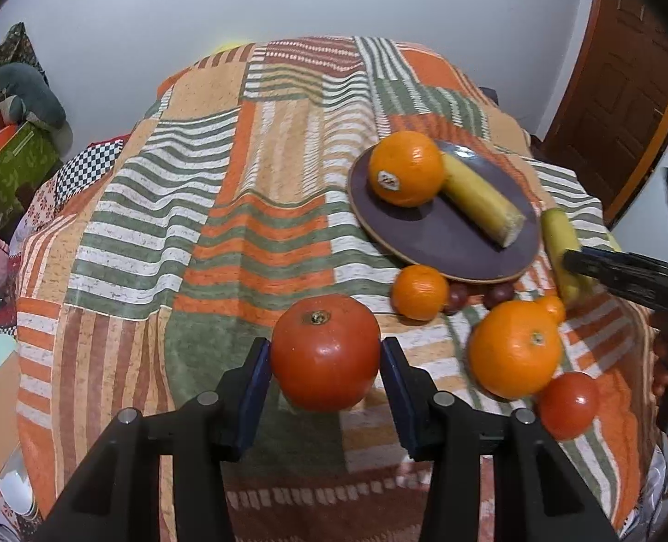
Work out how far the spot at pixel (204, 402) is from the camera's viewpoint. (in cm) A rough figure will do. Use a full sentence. In camera coordinates, the spot at pixel (204, 402) has a depth of 7 cm.
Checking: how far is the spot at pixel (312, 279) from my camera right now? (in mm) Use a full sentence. The camera is separated from the spot at pixel (312, 279) by 197 mm.
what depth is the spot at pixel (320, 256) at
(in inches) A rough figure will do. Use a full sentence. The distance between the lens and the spot at pixel (320, 256) is 8 in.
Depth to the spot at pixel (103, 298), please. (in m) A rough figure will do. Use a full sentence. Measured from the camera, the spot at pixel (103, 298) is 0.16 m away.
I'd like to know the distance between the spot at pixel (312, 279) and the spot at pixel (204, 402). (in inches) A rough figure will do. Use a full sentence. From the spot at pixel (312, 279) to the spot at pixel (204, 402) it is 5 in.
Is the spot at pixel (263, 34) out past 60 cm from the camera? Yes
